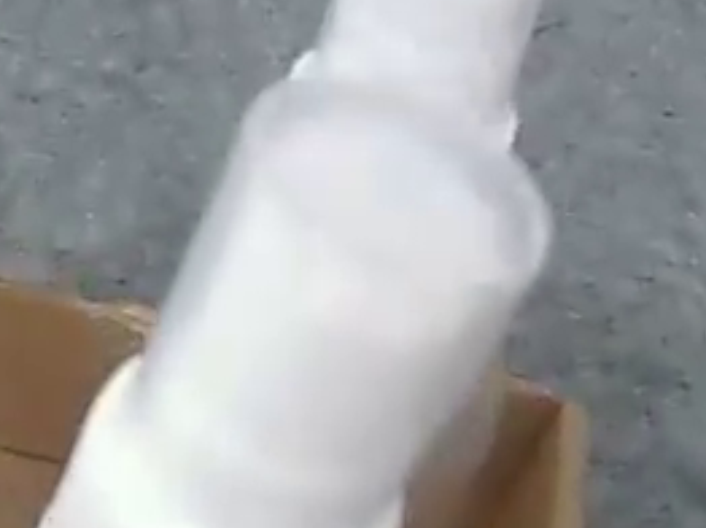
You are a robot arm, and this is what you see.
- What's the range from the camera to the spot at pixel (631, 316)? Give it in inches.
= 12.2
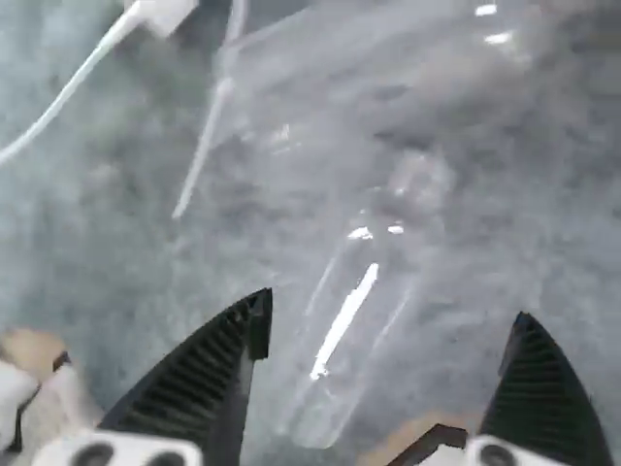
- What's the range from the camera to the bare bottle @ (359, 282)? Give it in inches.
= 7.0
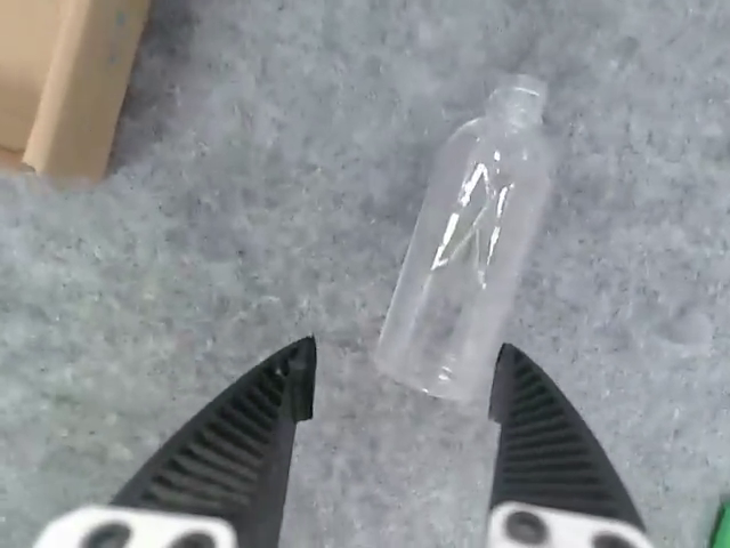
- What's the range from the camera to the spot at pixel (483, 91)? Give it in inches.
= 8.1
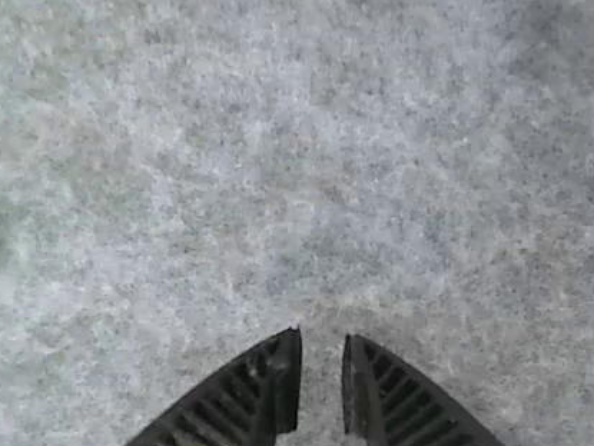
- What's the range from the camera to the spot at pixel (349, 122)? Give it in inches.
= 5.7
